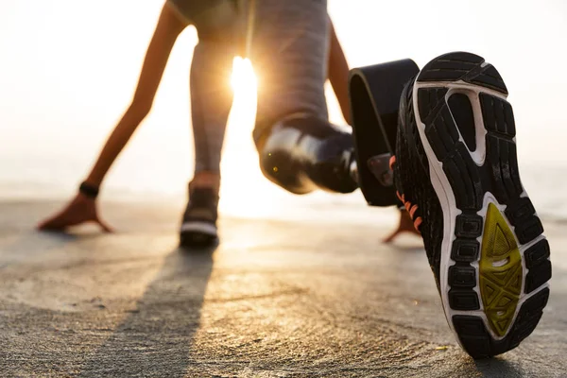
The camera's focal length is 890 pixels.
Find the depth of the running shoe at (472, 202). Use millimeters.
761
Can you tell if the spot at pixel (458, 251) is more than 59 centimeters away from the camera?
Yes.
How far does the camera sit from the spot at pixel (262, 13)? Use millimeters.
1054
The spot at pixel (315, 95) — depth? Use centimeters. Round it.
103
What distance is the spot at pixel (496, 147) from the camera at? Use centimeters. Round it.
77
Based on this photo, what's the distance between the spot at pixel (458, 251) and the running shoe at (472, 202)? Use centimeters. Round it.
4
